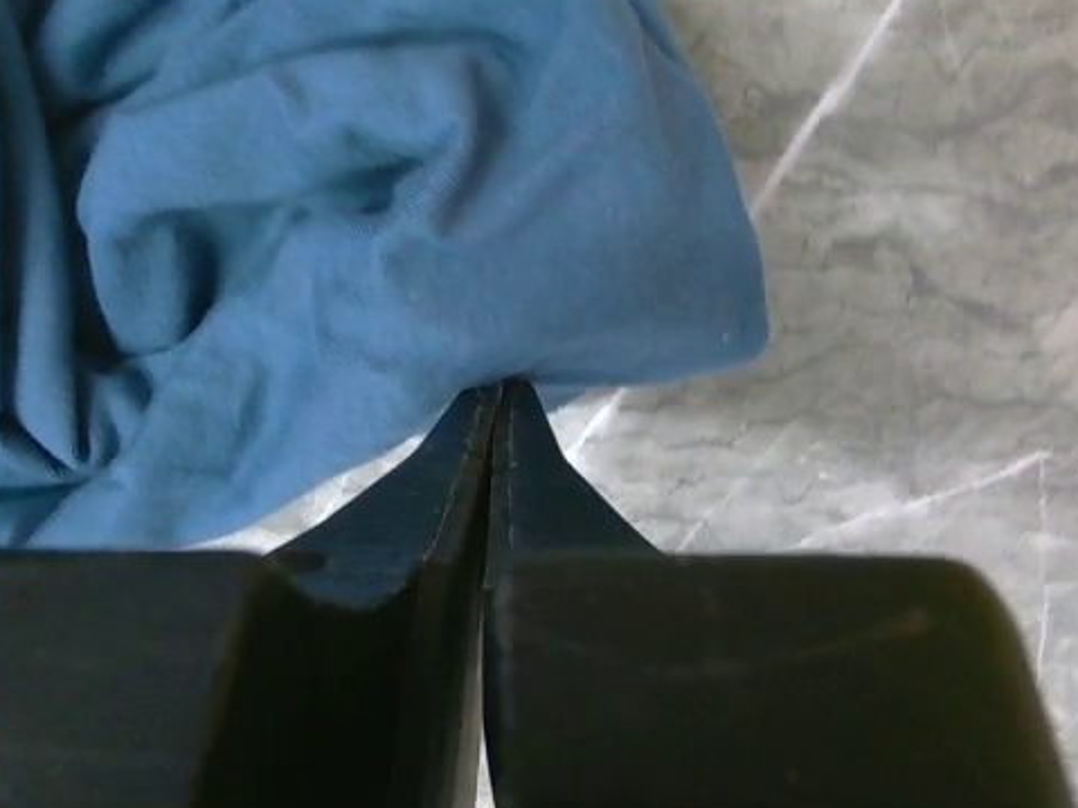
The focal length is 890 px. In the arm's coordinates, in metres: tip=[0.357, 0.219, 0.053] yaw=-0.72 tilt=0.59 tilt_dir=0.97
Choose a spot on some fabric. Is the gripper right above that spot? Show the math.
Fabric: at (250, 111)
Where the gripper would land: (521, 329)
Gap right in the image ≈ -0.039 m
Gap up in the image ≈ 0.047 m
Image right, in the arm's axes = (cos(yaw), sin(yaw)) = (cos(-0.72), sin(-0.72)) = (0.752, -0.659)
Image up, in the arm's axes = (-sin(yaw), cos(yaw)) = (0.659, 0.752)
Move = gap right × image right + gap up × image up = -0.039 × (0.752, -0.659) + 0.047 × (0.659, 0.752) = (0.002, 0.061) m
Goal = tip + move = (0.357, 0.219) + (0.002, 0.061) = (0.359, 0.280) m
Length of the move = √(0.002² + 0.061²) = 0.061 m
Lined up (within 0.02 m)? 0.061 ≥ 0.02, so no
